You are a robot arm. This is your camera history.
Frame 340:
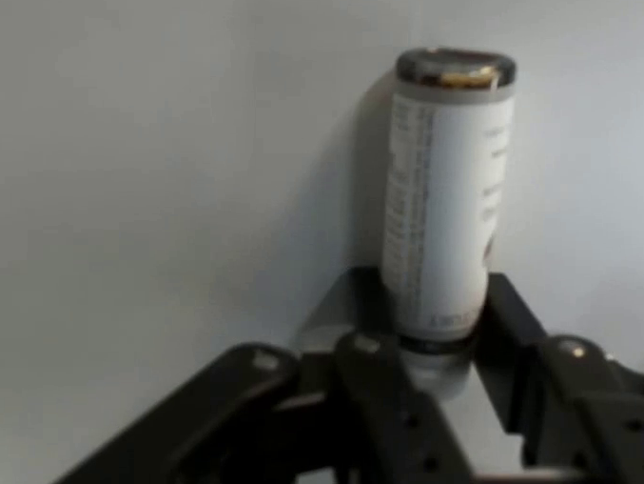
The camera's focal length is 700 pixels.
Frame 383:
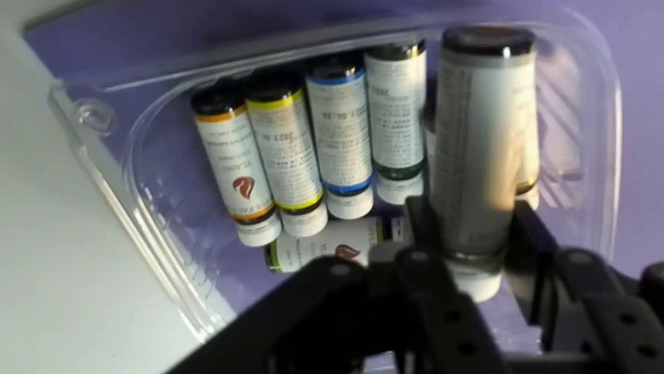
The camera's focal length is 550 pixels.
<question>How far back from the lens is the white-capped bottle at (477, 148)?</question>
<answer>5.7 in</answer>
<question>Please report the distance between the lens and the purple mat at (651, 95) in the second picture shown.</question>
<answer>9.0 in</answer>
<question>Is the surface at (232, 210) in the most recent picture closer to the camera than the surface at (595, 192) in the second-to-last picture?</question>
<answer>no</answer>
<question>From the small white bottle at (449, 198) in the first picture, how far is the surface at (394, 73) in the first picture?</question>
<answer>1.2 in</answer>
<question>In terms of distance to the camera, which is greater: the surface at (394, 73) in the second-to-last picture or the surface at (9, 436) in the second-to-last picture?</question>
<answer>the surface at (9, 436) in the second-to-last picture</answer>
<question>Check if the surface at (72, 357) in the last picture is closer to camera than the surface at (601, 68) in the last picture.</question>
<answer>no</answer>
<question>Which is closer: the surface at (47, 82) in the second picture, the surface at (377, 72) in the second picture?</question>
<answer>the surface at (377, 72) in the second picture</answer>
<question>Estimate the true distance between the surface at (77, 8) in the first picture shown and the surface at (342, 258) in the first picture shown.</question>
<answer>3.2 in</answer>
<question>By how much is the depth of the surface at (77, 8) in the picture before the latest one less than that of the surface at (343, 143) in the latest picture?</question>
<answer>3.7 in</answer>
